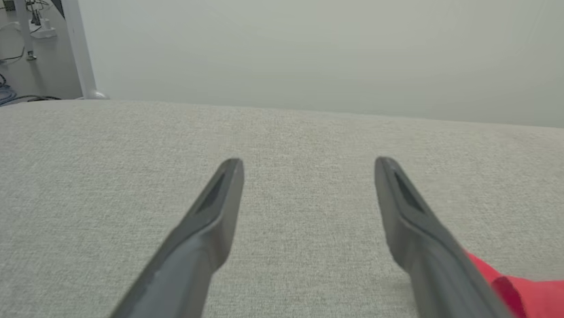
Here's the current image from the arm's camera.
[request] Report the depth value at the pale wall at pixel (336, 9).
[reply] 57.5 centimetres
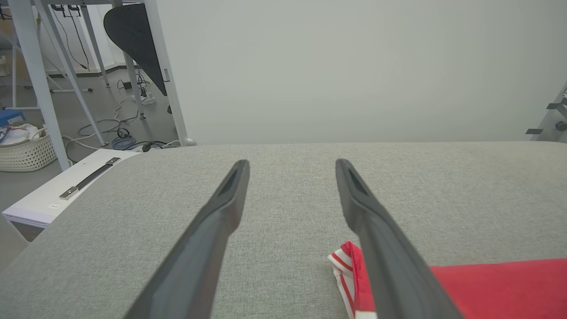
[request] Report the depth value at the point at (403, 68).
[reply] 57.2 centimetres
